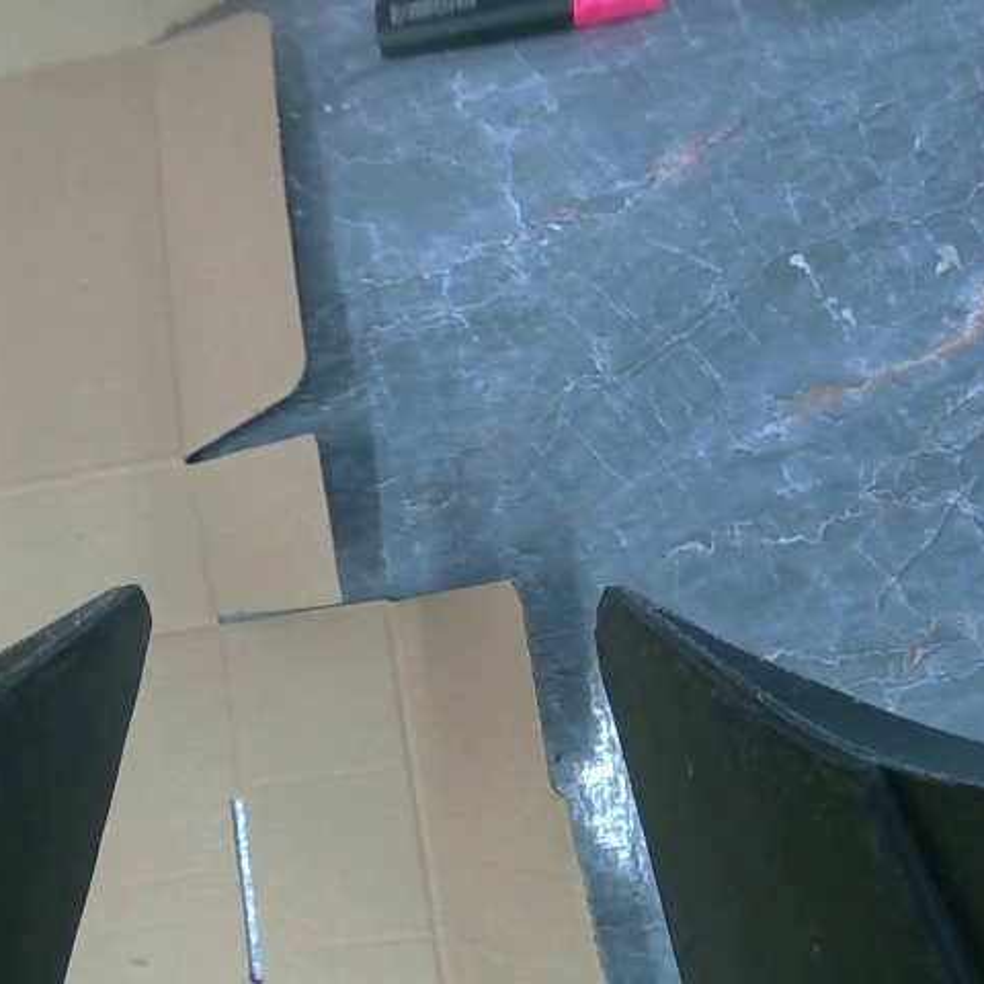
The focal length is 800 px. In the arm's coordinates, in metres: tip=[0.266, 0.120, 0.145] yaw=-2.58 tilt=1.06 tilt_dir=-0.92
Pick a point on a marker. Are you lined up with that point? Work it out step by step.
Marker: at (449, 29)
Where the gripper would land if lowered vertically: (428, 624)
Error right in the image ≈ 0.013 m
Error up in the image ≈ 0.222 m
Image right, in the arm's axes = (cos(yaw), sin(yaw)) = (cos(-2.58), sin(-2.58)) = (-0.846, -0.533)
Image up, in the arm's axes = (-sin(yaw), cos(yaw)) = (0.533, -0.846)
Move = error right × image right + error up × image up = 0.013 × (-0.846, -0.533) + 0.222 × (0.533, -0.846) = (0.107, -0.195) m
Goal = tip + move = (0.266, 0.120) + (0.107, -0.195) = (0.373, -0.075) m
Distance to move = √(0.107² + (-0.195)²) = 0.222 m
Lined up (within 0.02 m)? 0.222 ≥ 0.02, so no
